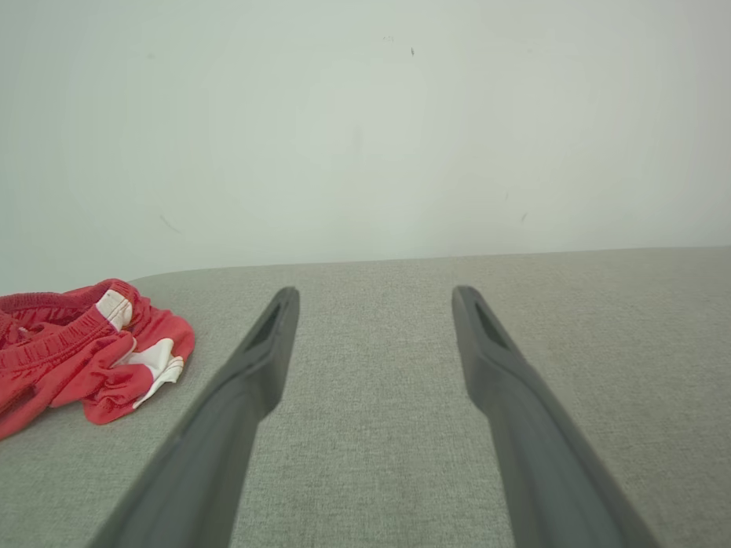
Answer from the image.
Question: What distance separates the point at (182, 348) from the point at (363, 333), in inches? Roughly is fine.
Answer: roughly 6 in

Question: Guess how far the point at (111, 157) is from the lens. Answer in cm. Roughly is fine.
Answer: roughly 58 cm

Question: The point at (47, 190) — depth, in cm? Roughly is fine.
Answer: roughly 60 cm

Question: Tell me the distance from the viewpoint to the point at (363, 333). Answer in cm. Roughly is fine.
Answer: roughly 33 cm

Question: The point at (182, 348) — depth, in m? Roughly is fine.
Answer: roughly 0.31 m

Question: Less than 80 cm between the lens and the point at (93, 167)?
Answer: yes

